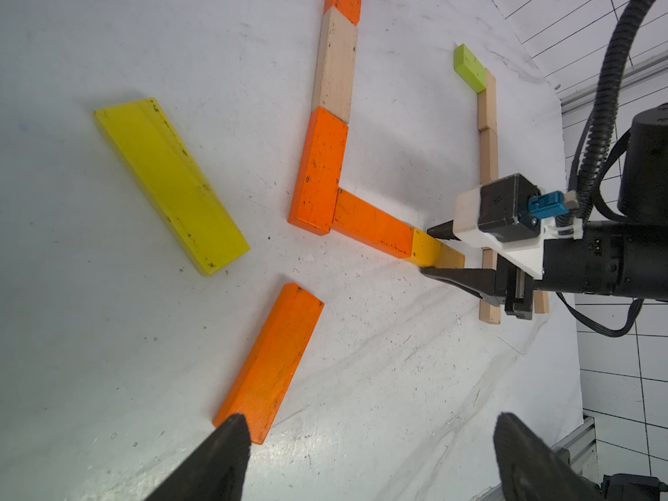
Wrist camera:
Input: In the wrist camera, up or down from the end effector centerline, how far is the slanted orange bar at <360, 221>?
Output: 0.7 centimetres up
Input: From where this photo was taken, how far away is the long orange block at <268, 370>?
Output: 17.7 centimetres
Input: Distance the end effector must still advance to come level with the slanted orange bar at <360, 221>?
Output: 16.5 centimetres
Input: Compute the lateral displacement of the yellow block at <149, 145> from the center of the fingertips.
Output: 10.8 centimetres left
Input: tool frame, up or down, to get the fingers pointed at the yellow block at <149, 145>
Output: up
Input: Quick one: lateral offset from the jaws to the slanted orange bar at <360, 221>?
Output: 0.3 centimetres left
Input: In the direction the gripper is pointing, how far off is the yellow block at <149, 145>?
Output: 9.4 centimetres
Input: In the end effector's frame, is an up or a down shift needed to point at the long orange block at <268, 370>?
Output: down
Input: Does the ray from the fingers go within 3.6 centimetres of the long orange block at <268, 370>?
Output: no
